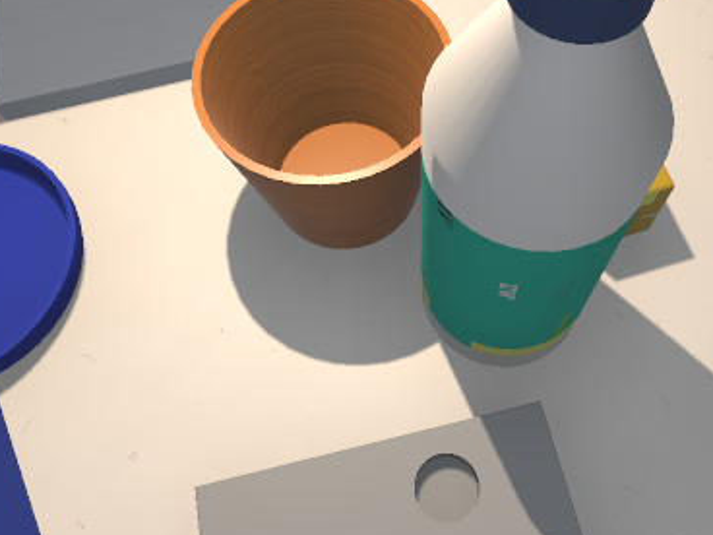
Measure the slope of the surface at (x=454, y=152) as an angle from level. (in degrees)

63 degrees

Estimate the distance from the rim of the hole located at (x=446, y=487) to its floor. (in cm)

0.7 centimetres

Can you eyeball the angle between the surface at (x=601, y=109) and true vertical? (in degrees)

27 degrees

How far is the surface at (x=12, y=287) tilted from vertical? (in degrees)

90 degrees

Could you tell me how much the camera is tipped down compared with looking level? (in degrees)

67 degrees

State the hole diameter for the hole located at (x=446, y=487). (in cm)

2.2 centimetres

